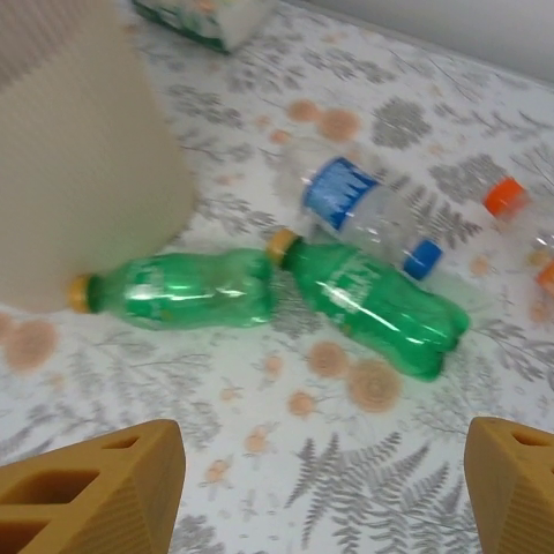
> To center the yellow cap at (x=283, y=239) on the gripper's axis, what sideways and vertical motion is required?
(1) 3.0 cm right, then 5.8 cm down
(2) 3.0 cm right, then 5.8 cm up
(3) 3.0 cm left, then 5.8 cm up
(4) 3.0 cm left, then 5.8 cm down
4
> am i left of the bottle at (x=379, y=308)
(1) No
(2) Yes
2
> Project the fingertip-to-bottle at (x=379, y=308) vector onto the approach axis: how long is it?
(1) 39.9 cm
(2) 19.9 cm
2
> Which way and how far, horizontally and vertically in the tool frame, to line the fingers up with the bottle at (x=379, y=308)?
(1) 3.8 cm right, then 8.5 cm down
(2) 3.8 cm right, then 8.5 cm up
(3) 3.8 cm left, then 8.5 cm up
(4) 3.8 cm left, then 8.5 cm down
1
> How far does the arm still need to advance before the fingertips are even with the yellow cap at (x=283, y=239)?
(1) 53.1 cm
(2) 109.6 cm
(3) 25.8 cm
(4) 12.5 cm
3
